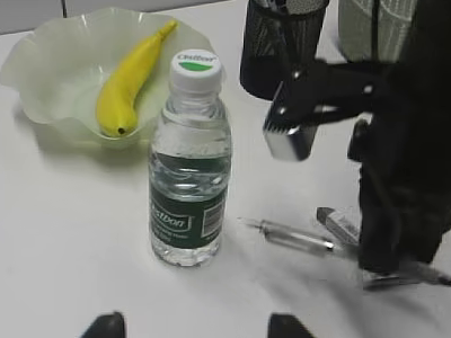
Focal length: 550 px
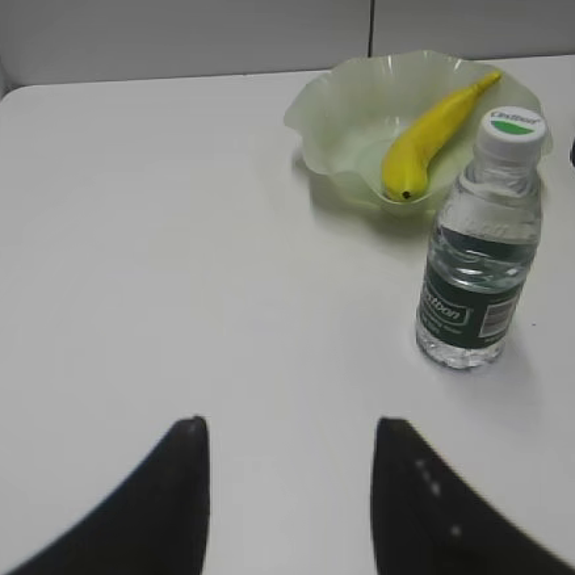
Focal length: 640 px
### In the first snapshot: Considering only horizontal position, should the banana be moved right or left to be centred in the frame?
right

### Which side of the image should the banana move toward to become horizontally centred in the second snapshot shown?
left

